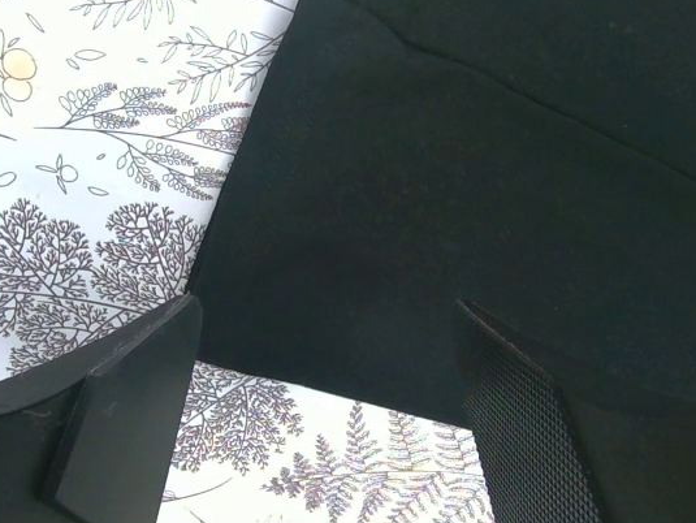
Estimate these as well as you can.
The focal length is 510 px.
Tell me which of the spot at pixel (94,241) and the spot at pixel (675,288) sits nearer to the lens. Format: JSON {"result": "spot at pixel (94,241)"}
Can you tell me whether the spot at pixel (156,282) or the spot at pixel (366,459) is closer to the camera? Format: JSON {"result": "spot at pixel (156,282)"}
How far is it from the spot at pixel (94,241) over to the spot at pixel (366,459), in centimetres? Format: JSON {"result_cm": 14.0}
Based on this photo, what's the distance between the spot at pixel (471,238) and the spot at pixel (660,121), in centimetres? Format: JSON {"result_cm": 9.1}
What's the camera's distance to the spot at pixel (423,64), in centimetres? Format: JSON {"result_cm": 18.1}
